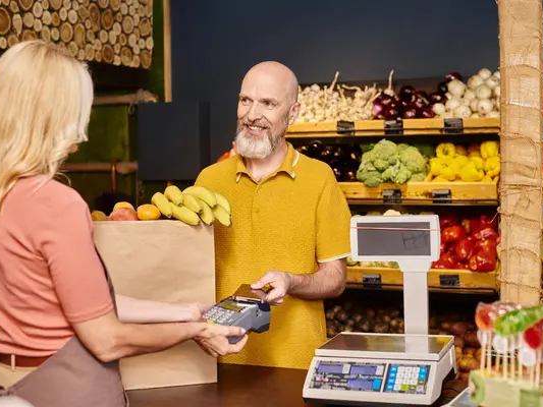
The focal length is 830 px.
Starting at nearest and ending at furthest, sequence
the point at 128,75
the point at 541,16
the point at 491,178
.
the point at 541,16 < the point at 491,178 < the point at 128,75

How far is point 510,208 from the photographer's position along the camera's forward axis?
285 centimetres

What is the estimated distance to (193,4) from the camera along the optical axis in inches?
264

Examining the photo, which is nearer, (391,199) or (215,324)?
(215,324)

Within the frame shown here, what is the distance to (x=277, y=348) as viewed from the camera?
3.02 m

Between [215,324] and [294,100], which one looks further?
[294,100]

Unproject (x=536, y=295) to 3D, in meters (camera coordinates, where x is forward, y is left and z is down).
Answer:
(2.86, -0.92, 0.32)

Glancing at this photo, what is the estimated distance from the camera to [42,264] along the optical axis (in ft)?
5.83

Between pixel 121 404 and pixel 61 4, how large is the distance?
419cm

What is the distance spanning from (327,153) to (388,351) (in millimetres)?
3493

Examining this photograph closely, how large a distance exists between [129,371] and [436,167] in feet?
11.2

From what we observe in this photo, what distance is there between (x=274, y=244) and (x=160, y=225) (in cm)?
73

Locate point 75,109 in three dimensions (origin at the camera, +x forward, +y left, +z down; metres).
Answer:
(1.80, 0.43, -0.21)

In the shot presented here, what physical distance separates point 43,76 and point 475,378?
1.14 m

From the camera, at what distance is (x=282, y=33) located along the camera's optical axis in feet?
21.0

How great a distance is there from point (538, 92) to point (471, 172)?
262 cm

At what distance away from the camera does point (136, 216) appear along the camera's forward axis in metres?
2.46

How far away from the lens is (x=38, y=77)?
1753mm

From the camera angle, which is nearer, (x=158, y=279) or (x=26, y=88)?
(x=26, y=88)

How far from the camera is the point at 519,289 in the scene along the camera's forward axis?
287 cm

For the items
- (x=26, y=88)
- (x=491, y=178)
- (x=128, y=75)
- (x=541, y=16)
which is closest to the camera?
(x=26, y=88)

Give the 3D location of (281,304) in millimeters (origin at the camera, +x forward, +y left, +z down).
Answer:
(3026, -37, 372)

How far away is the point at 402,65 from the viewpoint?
239 inches
